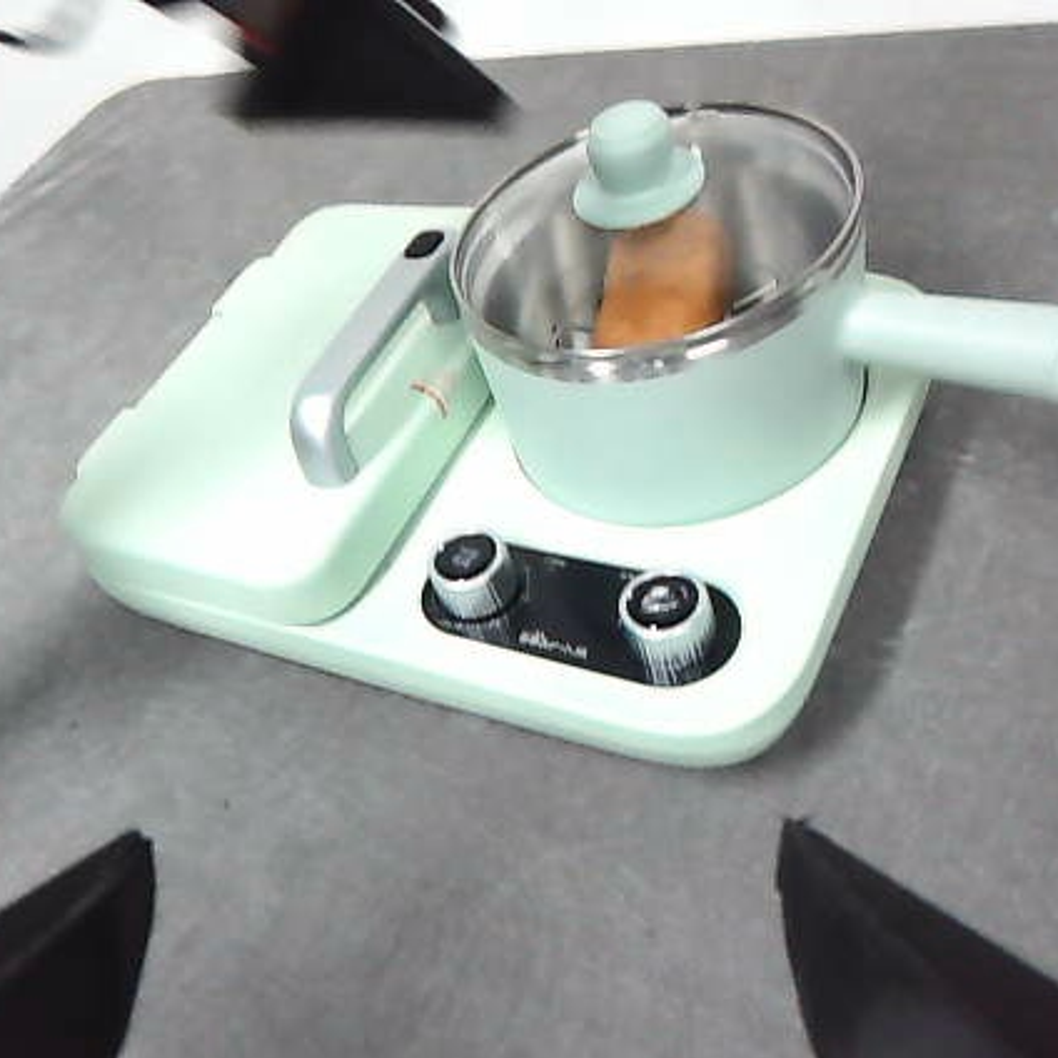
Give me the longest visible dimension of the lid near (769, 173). 15.6 cm
